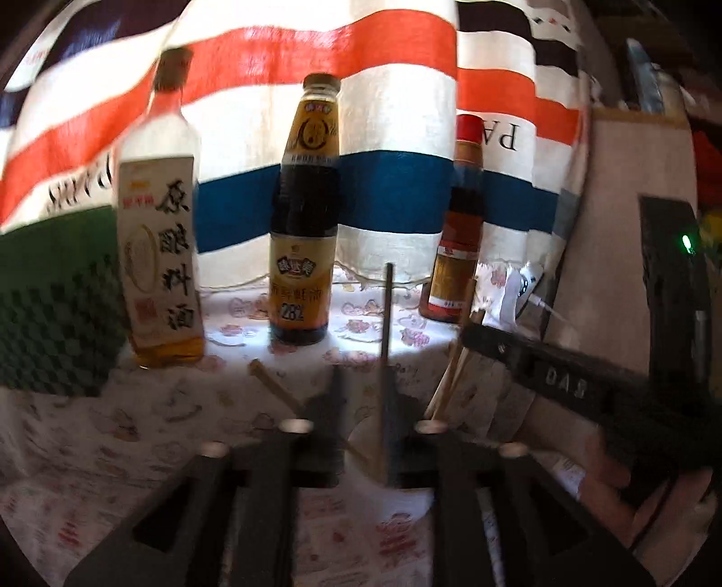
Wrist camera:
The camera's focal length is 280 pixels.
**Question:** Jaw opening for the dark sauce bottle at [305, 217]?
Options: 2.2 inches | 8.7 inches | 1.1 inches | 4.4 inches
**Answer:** 2.2 inches

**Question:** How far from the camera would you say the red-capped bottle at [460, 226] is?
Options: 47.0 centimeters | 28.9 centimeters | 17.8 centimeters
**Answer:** 28.9 centimeters

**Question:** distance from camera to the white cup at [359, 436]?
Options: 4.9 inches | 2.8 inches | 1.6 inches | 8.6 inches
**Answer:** 8.6 inches

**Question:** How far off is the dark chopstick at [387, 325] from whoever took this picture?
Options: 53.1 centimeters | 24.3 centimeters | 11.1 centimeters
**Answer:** 24.3 centimeters

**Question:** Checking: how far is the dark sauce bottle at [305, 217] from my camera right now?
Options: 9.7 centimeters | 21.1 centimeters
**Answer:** 21.1 centimeters

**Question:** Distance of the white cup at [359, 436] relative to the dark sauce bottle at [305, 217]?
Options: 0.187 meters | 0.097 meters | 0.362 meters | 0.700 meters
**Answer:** 0.187 meters

